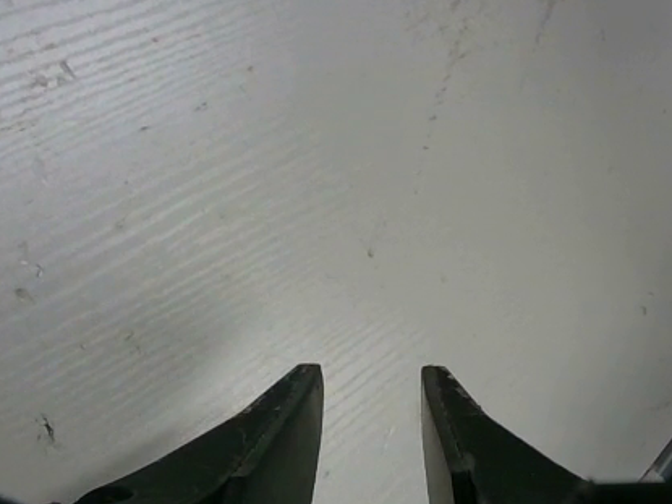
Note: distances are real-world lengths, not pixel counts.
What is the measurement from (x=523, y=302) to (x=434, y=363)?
0.176 feet

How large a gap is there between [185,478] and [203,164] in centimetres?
11.9

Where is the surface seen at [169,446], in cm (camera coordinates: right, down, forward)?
(-4.6, 5.4, 17.5)

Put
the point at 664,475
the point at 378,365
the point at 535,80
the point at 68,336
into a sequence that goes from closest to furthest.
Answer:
the point at 68,336 < the point at 378,365 < the point at 535,80 < the point at 664,475

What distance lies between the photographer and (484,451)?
0.285 feet

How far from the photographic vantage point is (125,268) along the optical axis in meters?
0.172

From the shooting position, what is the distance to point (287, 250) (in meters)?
0.198

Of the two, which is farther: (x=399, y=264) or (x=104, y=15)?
(x=399, y=264)

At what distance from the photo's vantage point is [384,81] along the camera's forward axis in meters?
0.222

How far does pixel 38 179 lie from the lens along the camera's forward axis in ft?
0.534

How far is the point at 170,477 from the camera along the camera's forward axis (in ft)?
0.269

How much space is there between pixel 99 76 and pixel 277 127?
2.02 inches

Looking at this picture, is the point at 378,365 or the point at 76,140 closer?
the point at 76,140

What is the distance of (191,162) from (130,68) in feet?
0.093

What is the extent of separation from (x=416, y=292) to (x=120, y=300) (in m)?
0.102

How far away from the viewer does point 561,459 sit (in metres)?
0.266

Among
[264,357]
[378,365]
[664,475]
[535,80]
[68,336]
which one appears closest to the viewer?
[68,336]

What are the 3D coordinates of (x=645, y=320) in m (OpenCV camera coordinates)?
(0.157, 0.034, 0.306)

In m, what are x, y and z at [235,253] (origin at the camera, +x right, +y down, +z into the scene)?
(-0.029, 0.001, 0.189)

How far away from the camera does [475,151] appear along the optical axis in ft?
0.802

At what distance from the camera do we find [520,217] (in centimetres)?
25.7

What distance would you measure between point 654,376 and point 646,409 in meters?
0.018

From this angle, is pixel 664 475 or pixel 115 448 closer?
pixel 115 448
